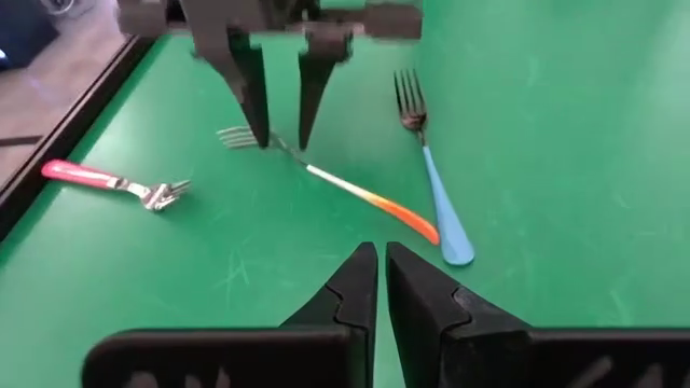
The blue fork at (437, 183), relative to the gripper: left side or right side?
right

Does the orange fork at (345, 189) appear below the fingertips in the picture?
no

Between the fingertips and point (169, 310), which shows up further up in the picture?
the fingertips

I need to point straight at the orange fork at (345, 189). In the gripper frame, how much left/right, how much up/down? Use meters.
0.013 left, then 0.026 down

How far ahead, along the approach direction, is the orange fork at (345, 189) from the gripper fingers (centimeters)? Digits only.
14.6

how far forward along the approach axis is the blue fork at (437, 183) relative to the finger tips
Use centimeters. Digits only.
13.3

